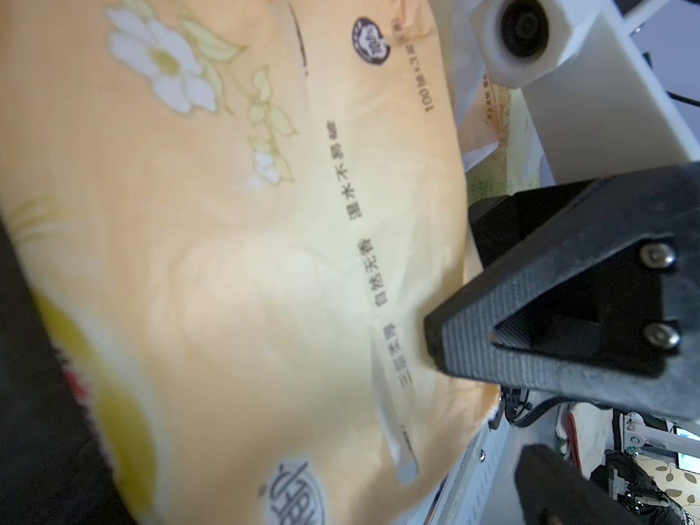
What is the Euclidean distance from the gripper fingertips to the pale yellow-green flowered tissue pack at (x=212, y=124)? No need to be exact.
9 centimetres
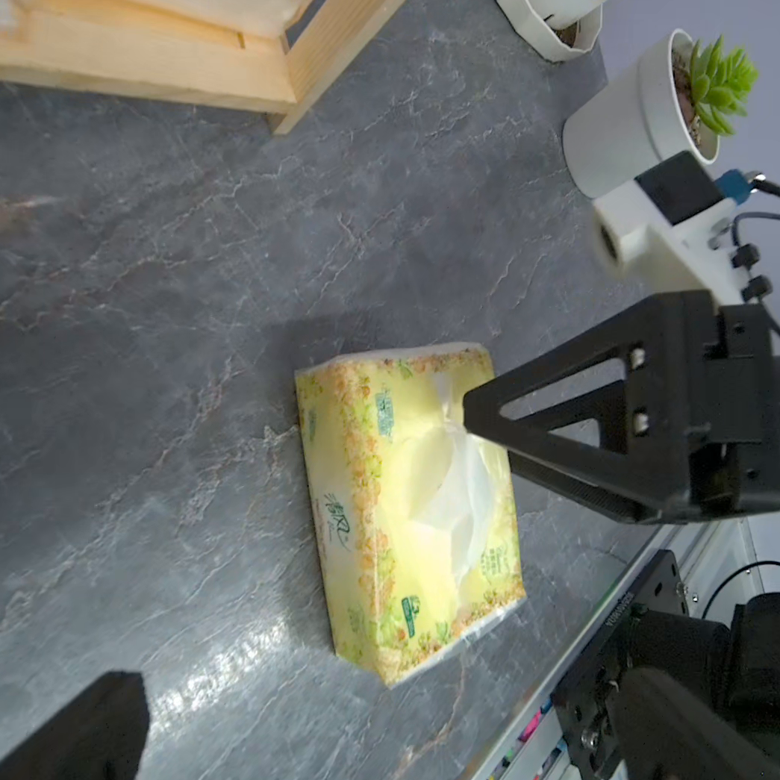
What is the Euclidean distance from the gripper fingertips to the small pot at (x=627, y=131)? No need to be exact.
41 centimetres
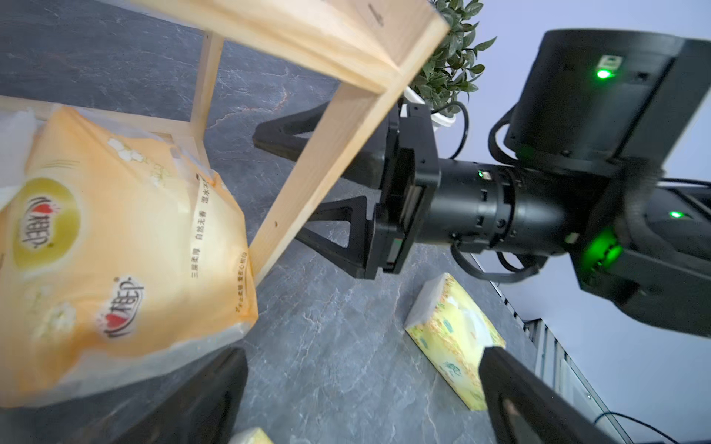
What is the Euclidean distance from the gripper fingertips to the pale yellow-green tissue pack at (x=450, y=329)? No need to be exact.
23 centimetres
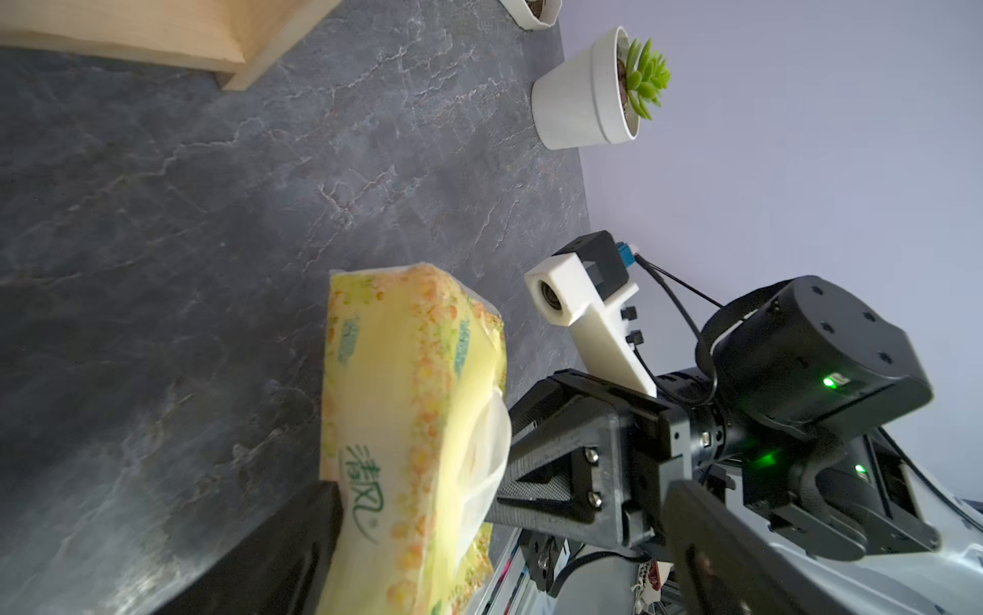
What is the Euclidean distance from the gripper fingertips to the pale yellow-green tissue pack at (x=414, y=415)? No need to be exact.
4 centimetres
